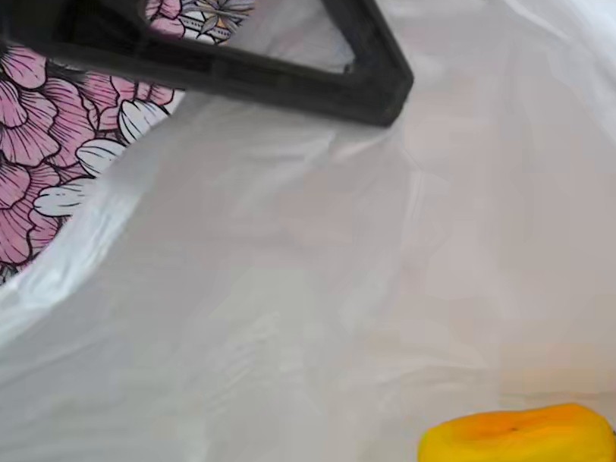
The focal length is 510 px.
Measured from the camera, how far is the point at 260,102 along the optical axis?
13.3 cm

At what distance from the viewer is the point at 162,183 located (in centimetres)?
13.2

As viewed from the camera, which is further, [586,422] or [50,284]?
[586,422]

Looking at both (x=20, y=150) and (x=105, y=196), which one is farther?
(x=20, y=150)

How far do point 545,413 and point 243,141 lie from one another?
0.258m

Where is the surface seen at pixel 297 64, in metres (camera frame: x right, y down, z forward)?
(-0.001, -0.035, 0.134)

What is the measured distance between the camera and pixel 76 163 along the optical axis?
49.5 cm

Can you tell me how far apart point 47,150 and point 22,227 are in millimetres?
62

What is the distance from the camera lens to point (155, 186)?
131 mm

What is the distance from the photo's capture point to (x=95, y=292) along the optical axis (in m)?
0.126

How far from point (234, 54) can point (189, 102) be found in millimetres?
16

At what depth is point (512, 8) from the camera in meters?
0.110

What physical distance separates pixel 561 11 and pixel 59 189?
0.463 m

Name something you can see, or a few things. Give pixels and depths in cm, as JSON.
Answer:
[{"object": "yellow oblong fruit", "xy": [517, 455], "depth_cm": 27.6}]

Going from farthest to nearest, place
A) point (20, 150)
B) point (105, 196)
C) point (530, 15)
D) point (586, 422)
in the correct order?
point (20, 150) → point (586, 422) → point (105, 196) → point (530, 15)

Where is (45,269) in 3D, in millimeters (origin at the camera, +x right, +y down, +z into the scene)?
(-52, 9, 119)

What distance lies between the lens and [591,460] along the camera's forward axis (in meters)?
0.270

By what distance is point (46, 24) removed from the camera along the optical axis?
0.108 meters
